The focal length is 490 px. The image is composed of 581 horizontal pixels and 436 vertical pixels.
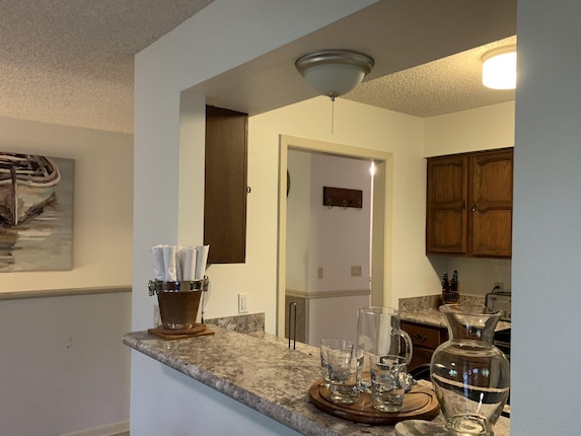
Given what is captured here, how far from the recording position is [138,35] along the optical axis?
2139 mm

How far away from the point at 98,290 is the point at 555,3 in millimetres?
3591

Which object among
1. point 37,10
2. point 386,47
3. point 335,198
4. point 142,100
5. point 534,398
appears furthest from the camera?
point 335,198

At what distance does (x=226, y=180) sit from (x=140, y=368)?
36.8 inches

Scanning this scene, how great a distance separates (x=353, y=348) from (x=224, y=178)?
3.84 ft

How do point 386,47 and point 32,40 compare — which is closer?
point 386,47

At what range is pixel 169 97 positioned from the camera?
2.12 metres

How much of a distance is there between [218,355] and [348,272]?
3.40 metres

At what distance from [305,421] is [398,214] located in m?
2.56

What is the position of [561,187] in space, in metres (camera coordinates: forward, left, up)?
(0.90, -0.49, 0.06)

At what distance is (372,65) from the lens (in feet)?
5.52

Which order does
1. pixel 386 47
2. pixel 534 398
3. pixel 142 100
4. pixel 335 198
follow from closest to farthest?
pixel 534 398 < pixel 386 47 < pixel 142 100 < pixel 335 198

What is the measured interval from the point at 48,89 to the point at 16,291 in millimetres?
1621

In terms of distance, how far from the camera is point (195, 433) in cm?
178

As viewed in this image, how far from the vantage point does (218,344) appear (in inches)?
71.4

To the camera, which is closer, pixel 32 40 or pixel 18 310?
pixel 32 40

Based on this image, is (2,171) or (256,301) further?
(2,171)

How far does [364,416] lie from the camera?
3.70ft

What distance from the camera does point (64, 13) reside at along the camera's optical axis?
1906 millimetres

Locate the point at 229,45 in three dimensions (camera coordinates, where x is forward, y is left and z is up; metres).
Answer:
(1.76, 0.22, 0.61)

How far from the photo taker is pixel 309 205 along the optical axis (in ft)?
15.5

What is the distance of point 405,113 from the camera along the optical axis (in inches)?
139

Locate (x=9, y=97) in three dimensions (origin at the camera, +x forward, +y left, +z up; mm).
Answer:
(3219, 1828, 782)
